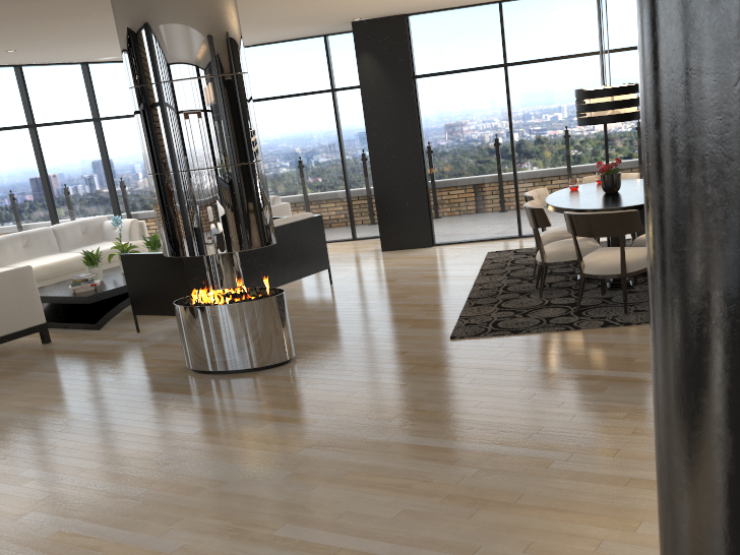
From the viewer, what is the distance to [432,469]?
14.4ft

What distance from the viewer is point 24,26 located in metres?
8.02

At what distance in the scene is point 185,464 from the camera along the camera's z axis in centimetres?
495

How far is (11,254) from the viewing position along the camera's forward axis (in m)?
10.8

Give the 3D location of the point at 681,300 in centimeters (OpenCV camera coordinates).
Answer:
(70, 5, 198)

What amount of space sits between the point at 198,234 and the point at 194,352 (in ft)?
2.97

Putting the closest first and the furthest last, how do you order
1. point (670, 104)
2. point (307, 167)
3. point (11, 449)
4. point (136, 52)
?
point (670, 104), point (11, 449), point (136, 52), point (307, 167)

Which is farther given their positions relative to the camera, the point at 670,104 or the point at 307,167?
the point at 307,167

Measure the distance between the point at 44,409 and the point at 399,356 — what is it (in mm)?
2558

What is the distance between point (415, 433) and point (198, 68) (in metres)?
2.96

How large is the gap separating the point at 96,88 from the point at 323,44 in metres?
3.03

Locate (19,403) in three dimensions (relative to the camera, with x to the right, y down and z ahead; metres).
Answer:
(-2.57, 0.93, 6.69)

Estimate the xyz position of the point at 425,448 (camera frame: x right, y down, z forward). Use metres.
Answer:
(0.29, 0.90, 4.68)

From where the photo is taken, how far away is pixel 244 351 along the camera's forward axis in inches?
261

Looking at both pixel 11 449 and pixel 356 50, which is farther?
pixel 356 50

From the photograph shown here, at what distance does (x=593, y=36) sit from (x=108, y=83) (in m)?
6.30

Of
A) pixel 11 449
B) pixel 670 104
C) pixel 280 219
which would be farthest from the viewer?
pixel 280 219

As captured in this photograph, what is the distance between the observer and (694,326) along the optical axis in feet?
6.44

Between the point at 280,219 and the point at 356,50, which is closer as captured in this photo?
the point at 280,219

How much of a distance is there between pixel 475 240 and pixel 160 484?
23.6 ft

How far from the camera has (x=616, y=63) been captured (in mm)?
10564

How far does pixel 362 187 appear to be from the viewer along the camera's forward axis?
12729 millimetres

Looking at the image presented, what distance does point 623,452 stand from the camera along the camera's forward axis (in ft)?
14.0
